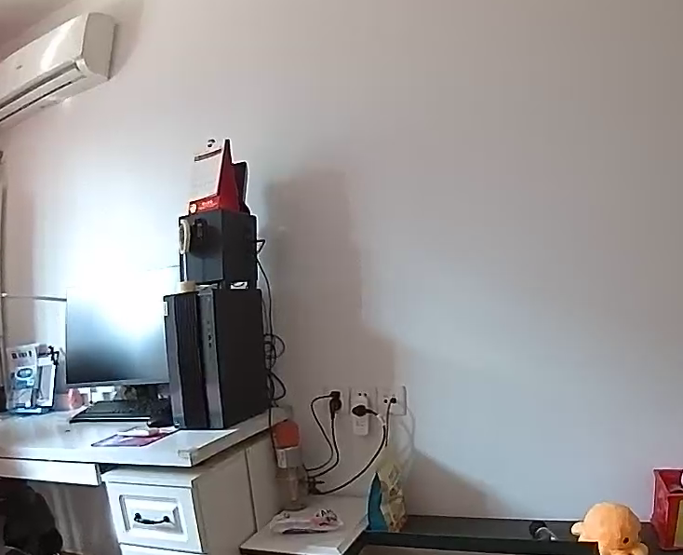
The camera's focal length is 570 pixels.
Operator: Give the depth of the surface at (364, 222) relative to the camera. Measure in centimeters. No need to be exact. Write numbers in words.
Robot: one hundred seventy-three centimetres
Operator: camera distance: the surface at (466, 91) less than the surface at (663, 255)?
Robot: no
Operator: What is the depth value of the surface at (227, 142)? Measure in centimeters. No need to be exact. Write numbers in words.
Robot: one hundred sixty-three centimetres
Operator: Given 60 centimetres, is the surface at (630, 366) nearer the camera than that?
Robot: no
Operator: Can you measure the surface at (663, 255) to the surface at (364, 222)? Measure in centimeters. No need to be exact. Write numbers in words.
Robot: eighty-seven centimetres
Operator: what's the gap in depth from the surface at (657, 132) to the surface at (381, 110)
Measure in centimeters. No need to be exact. Write numbers in words.
Robot: twenty-nine centimetres
